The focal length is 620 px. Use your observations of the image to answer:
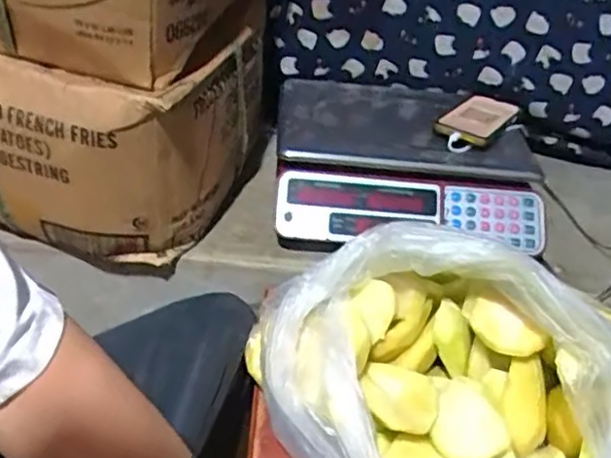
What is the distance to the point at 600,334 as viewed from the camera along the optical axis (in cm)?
50.9

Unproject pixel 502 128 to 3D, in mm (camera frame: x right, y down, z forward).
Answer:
(289, -147, 914)

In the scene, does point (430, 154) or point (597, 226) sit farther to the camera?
point (597, 226)

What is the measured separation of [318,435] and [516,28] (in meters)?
0.677

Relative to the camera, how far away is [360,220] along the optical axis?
0.770 meters

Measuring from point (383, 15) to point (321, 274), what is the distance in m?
0.489

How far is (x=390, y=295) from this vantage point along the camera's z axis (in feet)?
1.999

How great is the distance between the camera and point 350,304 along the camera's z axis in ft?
1.991

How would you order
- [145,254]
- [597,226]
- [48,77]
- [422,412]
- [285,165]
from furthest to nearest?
[597,226] → [285,165] → [145,254] → [48,77] → [422,412]

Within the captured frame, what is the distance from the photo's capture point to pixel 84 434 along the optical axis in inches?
14.36

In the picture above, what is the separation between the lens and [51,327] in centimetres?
36.3

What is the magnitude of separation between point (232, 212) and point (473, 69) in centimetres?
42.7

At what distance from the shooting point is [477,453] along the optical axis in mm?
552

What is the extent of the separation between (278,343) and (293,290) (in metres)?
0.056

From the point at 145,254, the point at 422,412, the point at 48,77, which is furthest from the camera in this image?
the point at 145,254

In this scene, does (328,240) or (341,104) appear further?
(341,104)

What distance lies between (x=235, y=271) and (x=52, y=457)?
1.371 ft

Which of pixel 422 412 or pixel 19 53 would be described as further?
pixel 19 53

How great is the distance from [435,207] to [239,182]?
0.276 m

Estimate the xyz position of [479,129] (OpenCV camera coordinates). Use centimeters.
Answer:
(24.0, -13.7, 86.0)

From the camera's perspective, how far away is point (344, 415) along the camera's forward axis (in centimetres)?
52.5

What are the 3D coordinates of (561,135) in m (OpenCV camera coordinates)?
(0.420, -0.153, 1.021)

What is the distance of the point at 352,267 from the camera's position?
0.603 m
